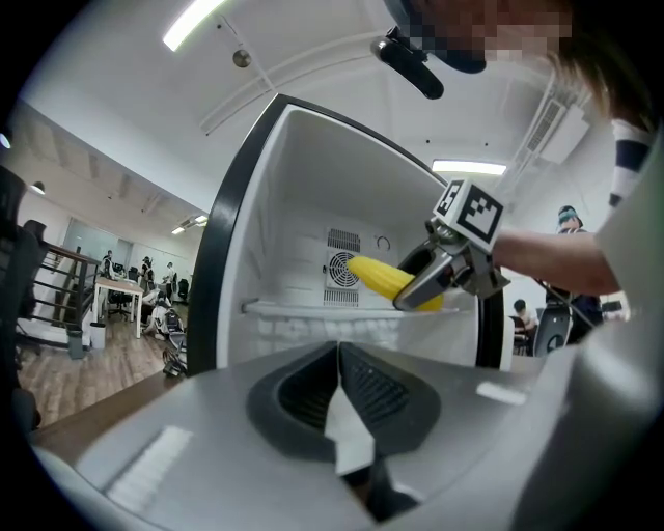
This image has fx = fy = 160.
### What's the camera's distance to the open white fridge near (302, 198)?
I'd say 33.5 cm.

### The corn near (379, 275) closer than the surface at (325, 303)? Yes or no?
Yes

### Do you think the surface at (314, 129) or the surface at (226, 229) is closer to the camera?
Should be the surface at (226, 229).

### Which is closest to the camera between the surface at (293, 239) and the surface at (412, 261)?
The closer one is the surface at (412, 261).

### Distance from camera to the surface at (298, 264): does it exceed 70 cm? Yes or no?
No

### Say the depth of the surface at (292, 262).
About 33.1 cm.

